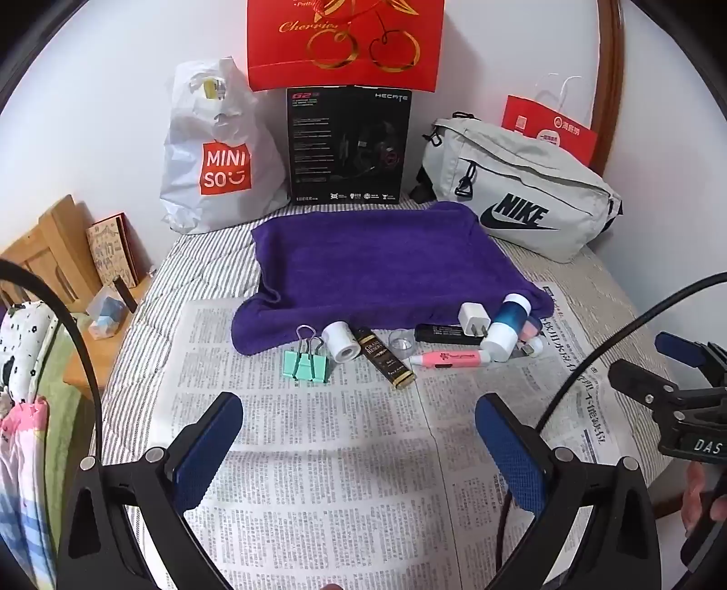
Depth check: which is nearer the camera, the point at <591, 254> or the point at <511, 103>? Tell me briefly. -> Should be the point at <511, 103>.
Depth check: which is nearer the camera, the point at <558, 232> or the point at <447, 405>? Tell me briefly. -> Should be the point at <447, 405>.
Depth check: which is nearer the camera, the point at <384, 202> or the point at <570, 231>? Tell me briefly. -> Should be the point at <570, 231>.
